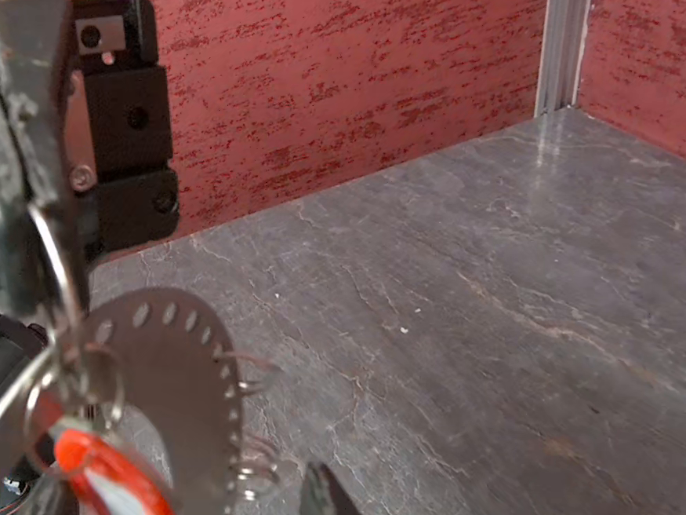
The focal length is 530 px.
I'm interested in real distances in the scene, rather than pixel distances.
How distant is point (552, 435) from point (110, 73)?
0.447m

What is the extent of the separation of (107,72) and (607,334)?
20.44 inches

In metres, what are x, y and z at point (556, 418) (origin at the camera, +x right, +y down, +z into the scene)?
(0.152, 0.113, 0.501)

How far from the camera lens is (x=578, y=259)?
63.1 cm

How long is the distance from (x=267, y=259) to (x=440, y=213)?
0.212 m

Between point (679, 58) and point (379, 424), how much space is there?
0.545 metres

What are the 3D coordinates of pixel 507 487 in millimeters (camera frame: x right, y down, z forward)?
(107, 152, 458)

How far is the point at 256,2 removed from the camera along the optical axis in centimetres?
62.2

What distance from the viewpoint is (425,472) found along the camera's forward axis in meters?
0.463

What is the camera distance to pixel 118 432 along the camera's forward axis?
75 millimetres

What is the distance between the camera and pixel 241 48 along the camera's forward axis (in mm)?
644

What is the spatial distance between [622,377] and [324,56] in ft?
1.458

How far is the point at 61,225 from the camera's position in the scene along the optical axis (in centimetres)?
6.2

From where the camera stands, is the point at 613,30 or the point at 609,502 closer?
the point at 609,502

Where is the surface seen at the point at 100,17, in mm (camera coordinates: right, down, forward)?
(-67, -64, 133)

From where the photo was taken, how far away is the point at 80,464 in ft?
0.252

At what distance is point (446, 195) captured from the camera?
723 millimetres

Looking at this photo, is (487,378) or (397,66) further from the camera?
(397,66)

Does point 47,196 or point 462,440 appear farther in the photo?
point 462,440

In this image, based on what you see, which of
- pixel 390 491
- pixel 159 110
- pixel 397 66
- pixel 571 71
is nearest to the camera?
pixel 159 110

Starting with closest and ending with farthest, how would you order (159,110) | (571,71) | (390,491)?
(159,110) < (390,491) < (571,71)

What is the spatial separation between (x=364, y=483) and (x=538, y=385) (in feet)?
0.555

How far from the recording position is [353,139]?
79.5cm
